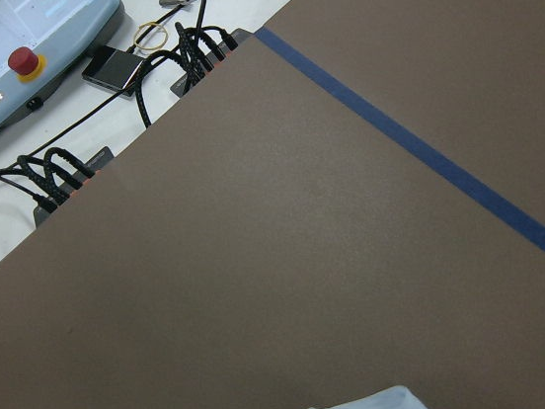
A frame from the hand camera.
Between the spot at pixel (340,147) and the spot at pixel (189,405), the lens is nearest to the spot at pixel (189,405).
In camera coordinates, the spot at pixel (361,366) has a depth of 216 millimetres.
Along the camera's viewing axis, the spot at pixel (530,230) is 218 millimetres out.
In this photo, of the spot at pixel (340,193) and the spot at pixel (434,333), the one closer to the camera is the spot at pixel (434,333).
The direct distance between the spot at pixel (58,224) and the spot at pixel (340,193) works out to 189 millimetres.
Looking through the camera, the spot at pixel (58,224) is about 307 millimetres away.
